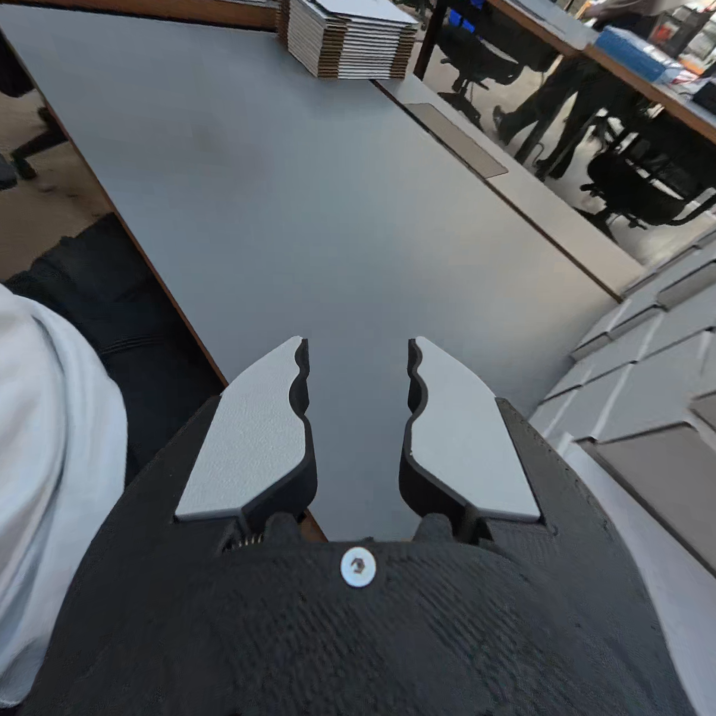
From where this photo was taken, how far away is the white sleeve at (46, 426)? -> 0.212 metres
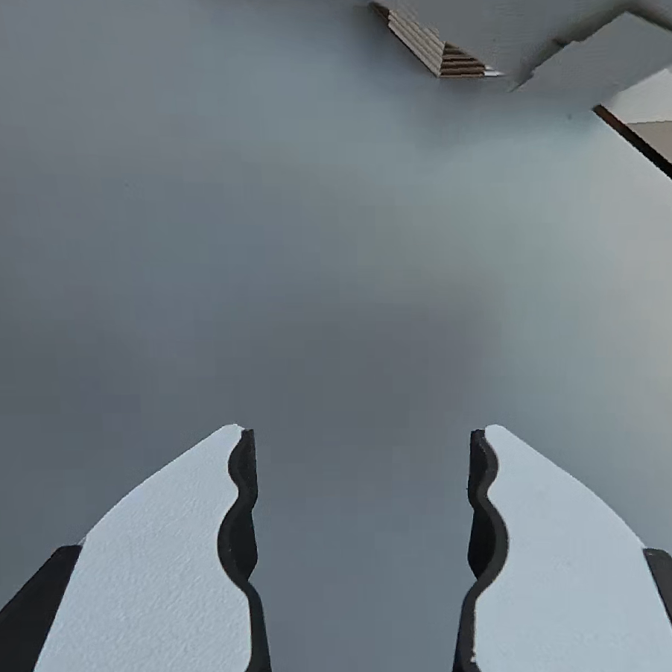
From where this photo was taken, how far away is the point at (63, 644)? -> 0.070 metres
